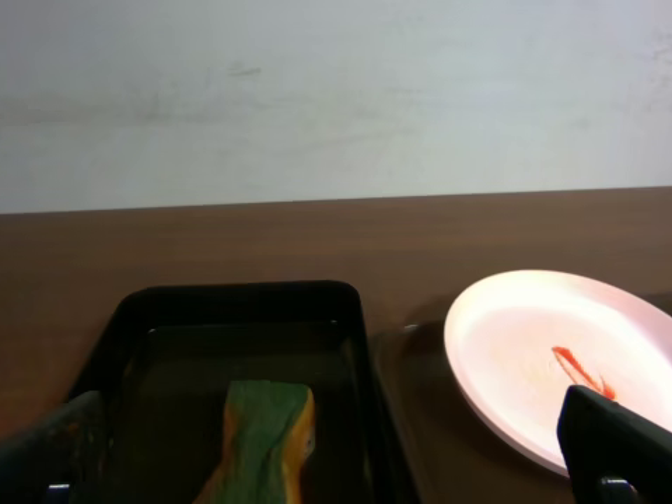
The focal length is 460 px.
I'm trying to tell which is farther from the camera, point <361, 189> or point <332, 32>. point <361, 189>
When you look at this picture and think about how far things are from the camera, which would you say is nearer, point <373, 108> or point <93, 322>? point <93, 322>
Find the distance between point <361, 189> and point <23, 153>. about 43.2 centimeters
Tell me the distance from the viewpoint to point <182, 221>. about 57.8 centimeters
